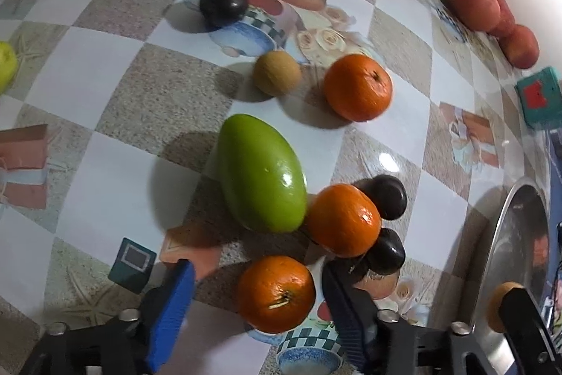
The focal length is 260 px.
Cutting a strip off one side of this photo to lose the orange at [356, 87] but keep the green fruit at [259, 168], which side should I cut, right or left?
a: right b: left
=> a
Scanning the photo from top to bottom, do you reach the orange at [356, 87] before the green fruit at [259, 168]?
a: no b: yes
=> b
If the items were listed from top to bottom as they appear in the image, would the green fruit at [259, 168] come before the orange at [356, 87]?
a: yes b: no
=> b
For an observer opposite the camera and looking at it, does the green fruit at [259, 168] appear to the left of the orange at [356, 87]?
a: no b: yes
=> a
